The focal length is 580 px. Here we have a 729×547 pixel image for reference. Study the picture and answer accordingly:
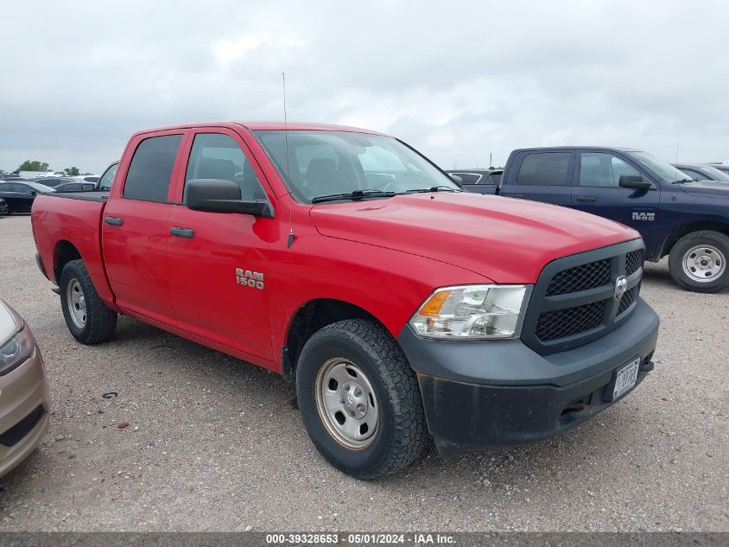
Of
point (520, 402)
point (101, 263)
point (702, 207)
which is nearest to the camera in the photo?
point (520, 402)

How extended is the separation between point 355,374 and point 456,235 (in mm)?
886

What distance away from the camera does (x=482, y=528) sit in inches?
103

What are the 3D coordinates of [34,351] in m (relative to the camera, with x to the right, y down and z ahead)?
(-1.72, 0.40, 3.03)

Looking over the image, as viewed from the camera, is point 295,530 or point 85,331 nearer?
point 295,530

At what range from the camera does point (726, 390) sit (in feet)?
13.3

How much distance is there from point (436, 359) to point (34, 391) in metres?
2.01

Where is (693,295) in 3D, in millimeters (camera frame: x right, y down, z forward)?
(3965, 271, 7020)

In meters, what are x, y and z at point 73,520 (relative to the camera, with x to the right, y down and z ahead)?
(-1.35, 1.15, 2.71)

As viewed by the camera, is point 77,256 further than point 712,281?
No

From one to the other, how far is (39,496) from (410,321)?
208cm

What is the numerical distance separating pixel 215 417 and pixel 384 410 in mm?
1537

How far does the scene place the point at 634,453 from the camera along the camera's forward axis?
3.24 metres

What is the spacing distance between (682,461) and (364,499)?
68.5 inches

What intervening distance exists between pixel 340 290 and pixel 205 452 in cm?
132

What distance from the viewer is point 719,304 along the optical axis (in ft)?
21.5

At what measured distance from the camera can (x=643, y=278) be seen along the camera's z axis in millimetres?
8114

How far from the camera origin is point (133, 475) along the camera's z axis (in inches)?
121

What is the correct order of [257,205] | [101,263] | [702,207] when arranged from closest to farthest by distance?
[257,205] → [101,263] → [702,207]

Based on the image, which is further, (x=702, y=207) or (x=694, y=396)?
(x=702, y=207)

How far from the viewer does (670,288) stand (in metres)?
7.48

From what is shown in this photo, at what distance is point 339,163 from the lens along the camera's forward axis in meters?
3.70

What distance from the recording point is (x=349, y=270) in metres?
2.80
